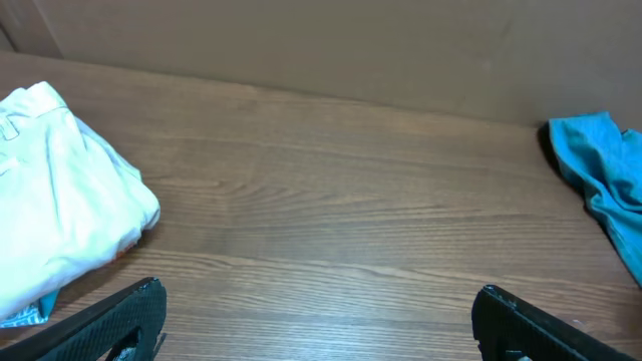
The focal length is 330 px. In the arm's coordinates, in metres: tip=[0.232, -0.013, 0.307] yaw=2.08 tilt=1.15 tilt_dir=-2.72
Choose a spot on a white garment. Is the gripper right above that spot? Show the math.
White garment: at (78, 205)
Spot straight below the gripper: below the image
Offset right in the image ≈ -0.214 m
Offset up in the image ≈ 0.158 m
Image right, in the arm's axes = (cos(yaw), sin(yaw)) = (cos(2.08), sin(2.08)) = (-0.487, 0.873)
Image up, in the arm's axes = (-sin(yaw), cos(yaw)) = (-0.873, -0.487)
Move = offset right × image right + offset up × image up = -0.214 × (-0.487, 0.873) + 0.158 × (-0.873, -0.487) = (-0.034, -0.264) m
Goal = tip + move = (0.232, -0.013) + (-0.034, -0.264) = (0.198, -0.277) m
Distance to move = √((-0.034)² + (-0.264)²) = 0.266 m
Lined up (within 0.02 m)? 0.266 ≥ 0.02, so no
